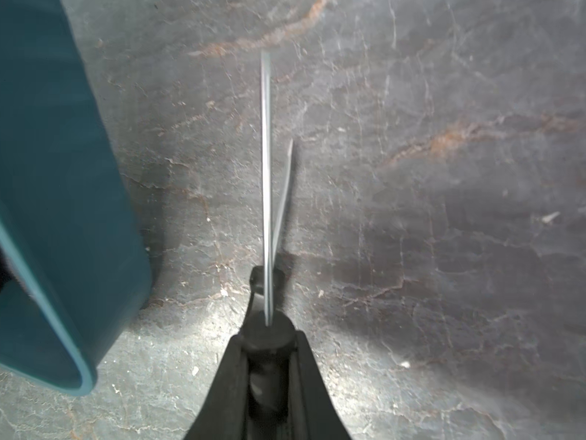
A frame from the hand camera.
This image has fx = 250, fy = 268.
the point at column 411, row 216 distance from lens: 14 cm
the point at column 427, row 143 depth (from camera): 14 cm
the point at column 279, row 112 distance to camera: 16 cm
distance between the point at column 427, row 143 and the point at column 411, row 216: 4 cm
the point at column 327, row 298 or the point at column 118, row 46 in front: The point at column 327, row 298
